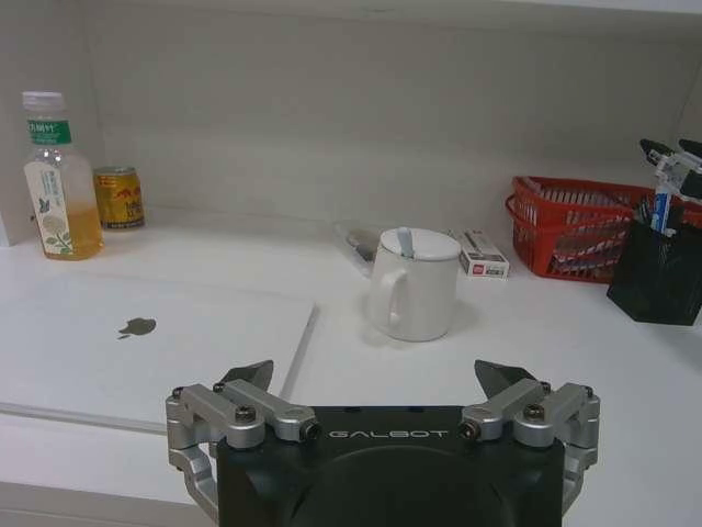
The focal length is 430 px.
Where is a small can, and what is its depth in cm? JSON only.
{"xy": [116, 198], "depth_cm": 64.5}
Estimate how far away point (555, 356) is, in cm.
44.4
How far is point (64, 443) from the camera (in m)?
0.299
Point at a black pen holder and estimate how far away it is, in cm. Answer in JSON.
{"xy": [657, 276], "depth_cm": 50.5}
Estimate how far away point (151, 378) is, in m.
0.352
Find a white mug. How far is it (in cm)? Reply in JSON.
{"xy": [417, 286], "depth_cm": 42.3}
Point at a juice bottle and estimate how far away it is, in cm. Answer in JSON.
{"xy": [49, 181], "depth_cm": 51.7}
